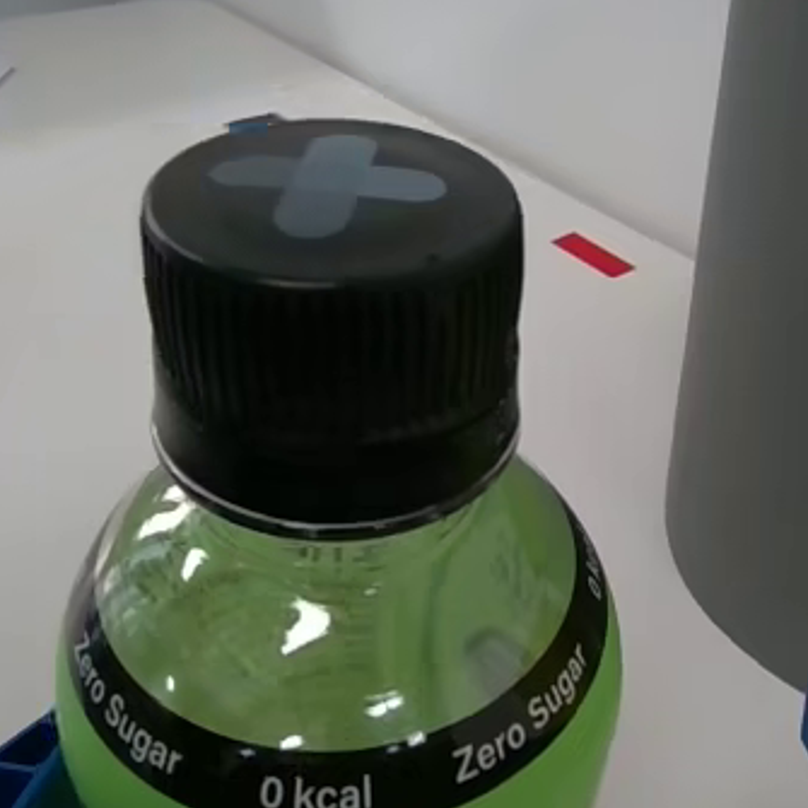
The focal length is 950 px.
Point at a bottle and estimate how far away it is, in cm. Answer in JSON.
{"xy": [341, 719], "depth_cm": 8.1}
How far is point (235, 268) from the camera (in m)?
0.064
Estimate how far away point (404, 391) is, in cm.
6.9
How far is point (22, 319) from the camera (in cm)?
41.8
